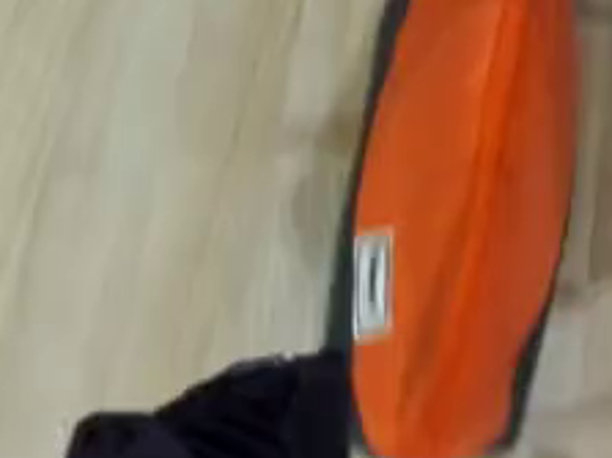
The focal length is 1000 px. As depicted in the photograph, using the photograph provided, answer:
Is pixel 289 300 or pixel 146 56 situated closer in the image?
pixel 289 300

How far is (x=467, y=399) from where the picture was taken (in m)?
0.32

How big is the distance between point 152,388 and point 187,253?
0.187ft

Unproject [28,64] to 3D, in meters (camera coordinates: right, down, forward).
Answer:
(-0.118, -0.070, 0.441)

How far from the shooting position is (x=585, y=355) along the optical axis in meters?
0.40

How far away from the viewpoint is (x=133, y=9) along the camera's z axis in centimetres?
45.4

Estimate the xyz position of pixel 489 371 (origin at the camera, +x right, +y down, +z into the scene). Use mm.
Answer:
(63, 48, 333)

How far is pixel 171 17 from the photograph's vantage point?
0.45m

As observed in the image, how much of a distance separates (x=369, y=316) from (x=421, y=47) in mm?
100

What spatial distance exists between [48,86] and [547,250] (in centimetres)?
22.2

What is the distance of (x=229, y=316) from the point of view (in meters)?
0.40

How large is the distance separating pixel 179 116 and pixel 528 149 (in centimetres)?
16.3

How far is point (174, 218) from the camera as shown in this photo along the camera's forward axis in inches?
16.31

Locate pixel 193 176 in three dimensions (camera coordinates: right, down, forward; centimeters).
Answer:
(-4.6, -2.1, 42.2)

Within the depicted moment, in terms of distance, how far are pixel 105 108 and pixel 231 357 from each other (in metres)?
0.12

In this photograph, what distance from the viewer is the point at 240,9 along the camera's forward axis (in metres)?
0.46

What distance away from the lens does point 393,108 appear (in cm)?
36.4

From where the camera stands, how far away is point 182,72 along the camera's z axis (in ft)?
1.45

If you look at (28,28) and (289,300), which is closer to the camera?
(289,300)

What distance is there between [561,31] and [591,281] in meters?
0.10
